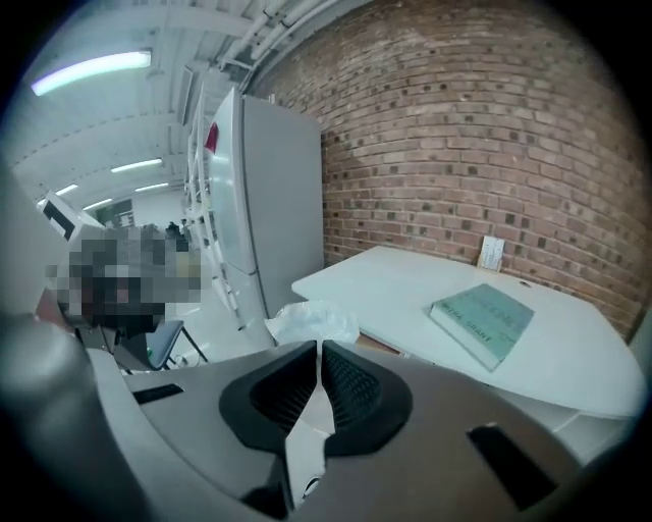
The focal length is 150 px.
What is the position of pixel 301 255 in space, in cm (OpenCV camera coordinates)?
(-13.3, -5.4, 90.8)

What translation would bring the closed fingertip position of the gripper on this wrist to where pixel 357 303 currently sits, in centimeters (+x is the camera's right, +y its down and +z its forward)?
(9.0, 4.2, 26.2)

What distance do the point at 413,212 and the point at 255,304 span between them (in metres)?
0.926

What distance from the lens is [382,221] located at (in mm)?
789

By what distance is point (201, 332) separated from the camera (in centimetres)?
125.5

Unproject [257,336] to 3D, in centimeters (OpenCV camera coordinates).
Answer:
(-46.7, 51.1, 98.4)

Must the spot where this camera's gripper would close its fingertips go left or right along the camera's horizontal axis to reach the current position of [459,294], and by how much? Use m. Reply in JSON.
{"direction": "right", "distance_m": 0.334}

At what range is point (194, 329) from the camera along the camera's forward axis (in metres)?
1.286

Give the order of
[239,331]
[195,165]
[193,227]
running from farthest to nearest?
[193,227]
[239,331]
[195,165]

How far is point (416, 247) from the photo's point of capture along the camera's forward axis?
2.322 feet

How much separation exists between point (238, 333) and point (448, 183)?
1.854 m

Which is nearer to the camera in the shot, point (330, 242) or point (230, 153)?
point (230, 153)

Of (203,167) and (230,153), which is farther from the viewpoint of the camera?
(203,167)

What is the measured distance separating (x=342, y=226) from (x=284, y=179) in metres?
0.453

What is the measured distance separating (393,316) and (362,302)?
0.085 metres

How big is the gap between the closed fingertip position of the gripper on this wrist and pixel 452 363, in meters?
0.259

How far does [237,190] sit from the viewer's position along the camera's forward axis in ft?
1.806

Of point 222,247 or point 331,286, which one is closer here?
point 331,286

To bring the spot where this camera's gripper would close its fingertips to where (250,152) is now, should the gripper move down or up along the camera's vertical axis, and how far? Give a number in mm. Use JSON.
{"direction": "up", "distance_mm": 530}

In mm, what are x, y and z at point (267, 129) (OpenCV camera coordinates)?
(-256, -616, 551)

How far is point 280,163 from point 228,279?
85.0 cm

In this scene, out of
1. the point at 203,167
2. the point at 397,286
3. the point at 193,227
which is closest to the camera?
the point at 397,286

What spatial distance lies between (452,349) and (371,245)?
720 mm

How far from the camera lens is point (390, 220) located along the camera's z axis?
757mm

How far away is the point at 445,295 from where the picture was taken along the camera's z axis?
1.187ft

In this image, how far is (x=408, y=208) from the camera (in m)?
0.679

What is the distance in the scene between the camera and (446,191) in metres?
0.535
